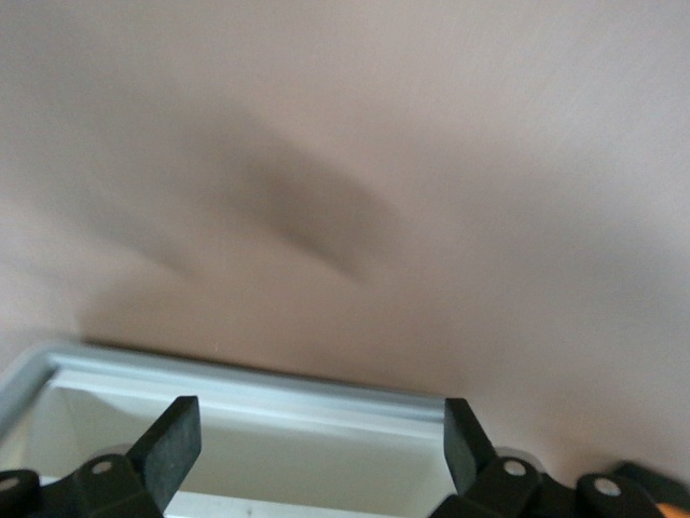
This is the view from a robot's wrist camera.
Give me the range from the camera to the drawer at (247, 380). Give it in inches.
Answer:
10.6 inches
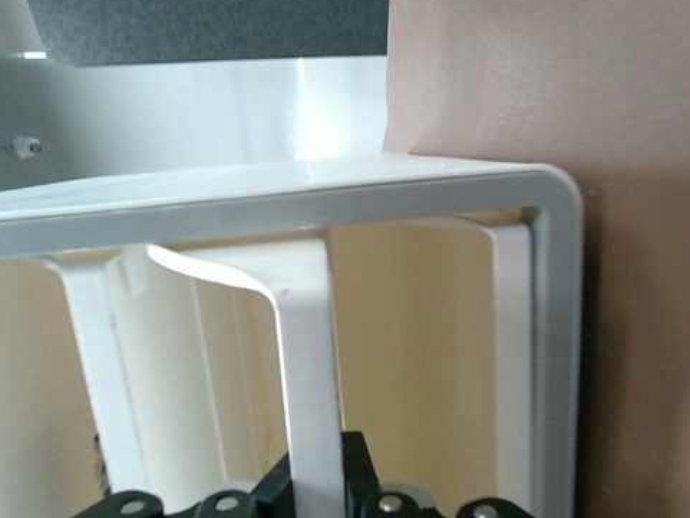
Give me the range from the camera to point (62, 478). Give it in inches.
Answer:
9.7 inches
